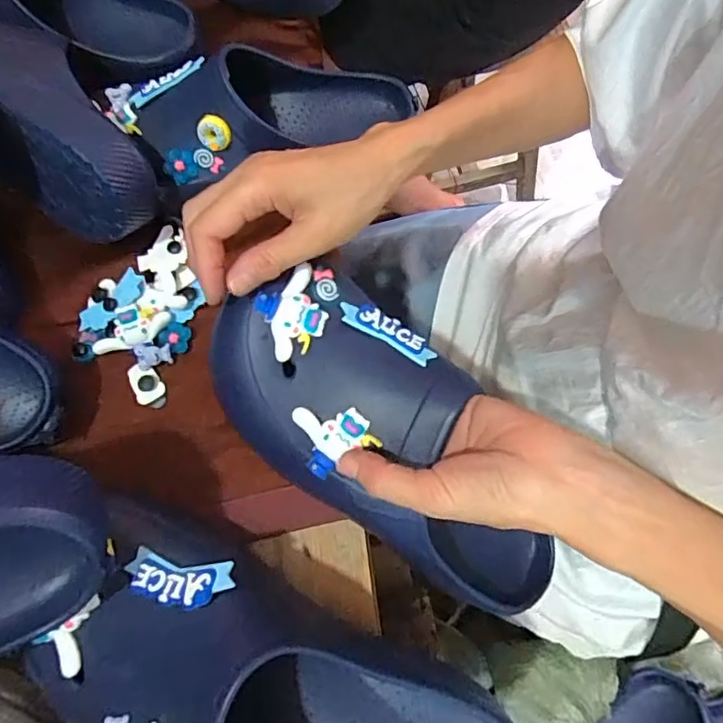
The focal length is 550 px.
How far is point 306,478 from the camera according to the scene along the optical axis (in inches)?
13.79

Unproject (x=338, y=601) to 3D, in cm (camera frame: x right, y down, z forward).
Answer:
(-1.5, 14.8, 37.5)

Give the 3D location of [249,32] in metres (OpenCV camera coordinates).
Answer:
(-0.109, -0.318, 0.486)

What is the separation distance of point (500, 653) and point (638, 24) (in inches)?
20.92

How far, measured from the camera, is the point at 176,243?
0.419m

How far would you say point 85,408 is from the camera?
16.36 inches

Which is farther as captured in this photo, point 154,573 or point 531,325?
point 531,325

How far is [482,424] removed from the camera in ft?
1.044

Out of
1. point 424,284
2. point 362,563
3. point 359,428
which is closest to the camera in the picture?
point 359,428

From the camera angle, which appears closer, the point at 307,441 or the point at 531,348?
the point at 307,441

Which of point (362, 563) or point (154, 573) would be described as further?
point (362, 563)

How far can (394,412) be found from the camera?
32.8cm

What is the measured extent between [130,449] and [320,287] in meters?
0.192

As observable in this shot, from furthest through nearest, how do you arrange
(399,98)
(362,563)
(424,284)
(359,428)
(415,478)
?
(424,284), (399,98), (362,563), (359,428), (415,478)

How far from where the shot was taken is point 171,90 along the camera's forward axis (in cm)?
39.3

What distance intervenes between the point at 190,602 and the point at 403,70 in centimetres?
56.6

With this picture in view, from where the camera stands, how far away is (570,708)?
540mm

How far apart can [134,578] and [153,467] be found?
0.099 meters

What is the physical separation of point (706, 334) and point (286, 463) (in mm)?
247

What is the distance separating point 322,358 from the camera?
330mm

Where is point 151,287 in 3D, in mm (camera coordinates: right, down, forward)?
(-163, -60, 420)

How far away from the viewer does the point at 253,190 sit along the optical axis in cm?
28.2

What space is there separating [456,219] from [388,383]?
0.318 metres
